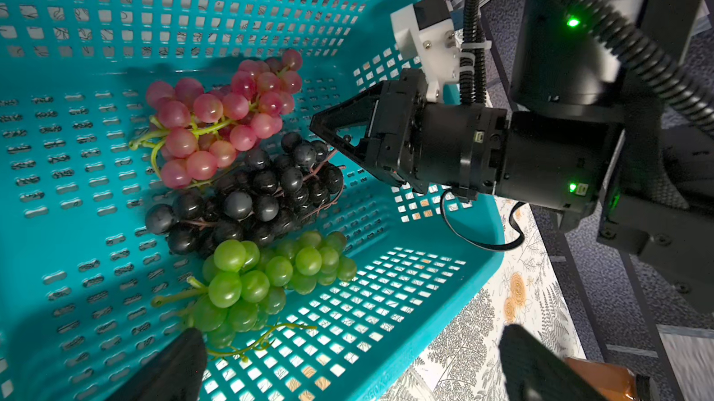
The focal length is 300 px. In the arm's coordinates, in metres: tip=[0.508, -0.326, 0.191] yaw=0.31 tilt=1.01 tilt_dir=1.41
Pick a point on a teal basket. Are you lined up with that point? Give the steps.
Teal basket: at (75, 0)
Spot straight below the gripper: (228, 319)
Gap right in the image ≈ -0.111 m
Gap up in the image ≈ 0.151 m
Image right, in the arm's axes = (cos(yaw), sin(yaw)) = (cos(0.31), sin(0.31)) = (0.952, 0.305)
Image up, in the arm's axes = (-sin(yaw), cos(yaw)) = (-0.305, 0.952)
Move = gap right · image right + gap up · image up = -0.111 · (0.952, 0.305) + 0.151 · (-0.305, 0.952) = (-0.152, 0.110) m
Target = tip + move = (0.508, -0.326) + (-0.152, 0.110) = (0.356, -0.216) m
Length of the move = √((-0.152)² + 0.110²) = 0.188 m
Lined up (within 0.02 m)? 0.188 ≥ 0.02, so no
